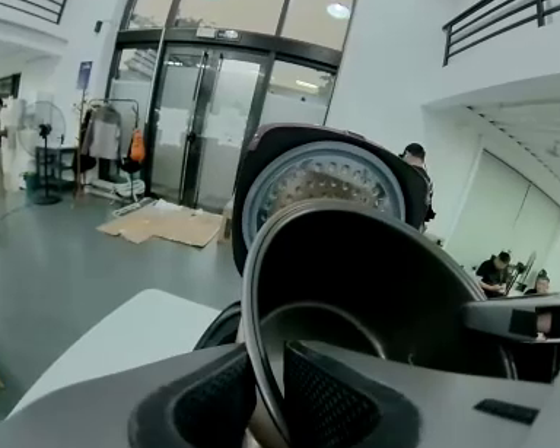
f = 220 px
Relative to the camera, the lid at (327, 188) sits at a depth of twenty-nine centimetres.
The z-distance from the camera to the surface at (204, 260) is two hundred fourteen centimetres.
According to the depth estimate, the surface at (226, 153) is three hundred eight centimetres from the camera.
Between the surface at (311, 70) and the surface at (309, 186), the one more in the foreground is the surface at (309, 186).
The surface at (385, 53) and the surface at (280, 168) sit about three hundred thirty-three centimetres from each other.
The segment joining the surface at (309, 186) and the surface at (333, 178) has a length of three centimetres.
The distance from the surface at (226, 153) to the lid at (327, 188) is three hundred seven centimetres.
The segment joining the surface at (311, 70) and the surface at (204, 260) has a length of two hundred eighty-two centimetres.
